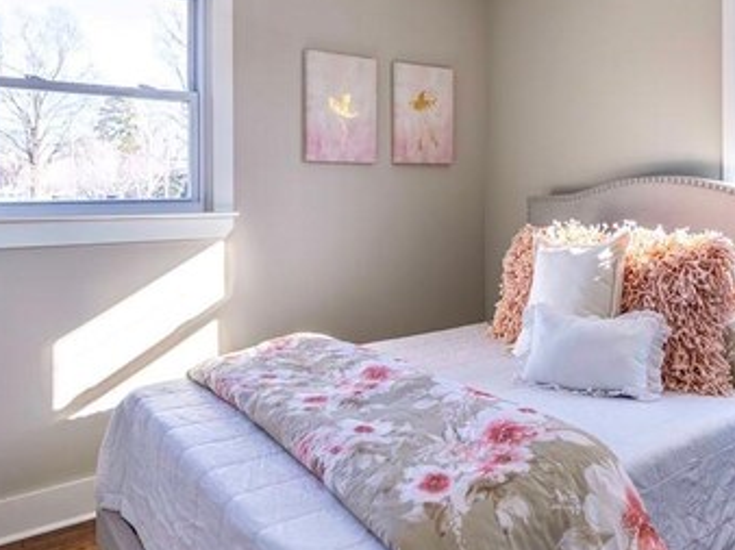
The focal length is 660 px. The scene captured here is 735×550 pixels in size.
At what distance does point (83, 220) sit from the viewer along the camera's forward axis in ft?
9.09

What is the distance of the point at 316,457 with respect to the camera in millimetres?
1533

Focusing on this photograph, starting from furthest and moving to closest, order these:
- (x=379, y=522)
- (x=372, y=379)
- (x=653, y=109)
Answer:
(x=653, y=109), (x=372, y=379), (x=379, y=522)

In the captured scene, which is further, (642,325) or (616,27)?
(616,27)

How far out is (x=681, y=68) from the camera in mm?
2663

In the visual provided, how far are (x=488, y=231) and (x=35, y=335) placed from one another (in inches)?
91.5

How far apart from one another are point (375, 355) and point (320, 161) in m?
1.36

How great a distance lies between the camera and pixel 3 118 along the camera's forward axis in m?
2.70

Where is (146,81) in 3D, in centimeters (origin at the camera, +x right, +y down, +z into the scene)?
(-94, -85, 294)

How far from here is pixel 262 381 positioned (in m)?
1.99

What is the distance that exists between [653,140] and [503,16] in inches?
51.5

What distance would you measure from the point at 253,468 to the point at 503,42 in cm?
290

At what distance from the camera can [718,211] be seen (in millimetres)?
2454

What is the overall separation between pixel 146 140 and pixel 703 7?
2.46 m

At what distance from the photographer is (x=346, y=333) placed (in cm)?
347

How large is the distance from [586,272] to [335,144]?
152cm

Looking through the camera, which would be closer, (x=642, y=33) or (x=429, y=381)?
(x=429, y=381)

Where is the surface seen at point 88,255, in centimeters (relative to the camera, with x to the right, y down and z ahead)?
(-109, -10, 283)

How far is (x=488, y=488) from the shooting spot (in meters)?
1.33

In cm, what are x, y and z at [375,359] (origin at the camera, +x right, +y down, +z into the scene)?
(4, 26, 214)

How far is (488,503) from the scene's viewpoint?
4.26ft

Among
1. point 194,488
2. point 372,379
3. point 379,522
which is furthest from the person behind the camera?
point 372,379

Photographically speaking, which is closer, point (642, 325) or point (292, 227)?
point (642, 325)
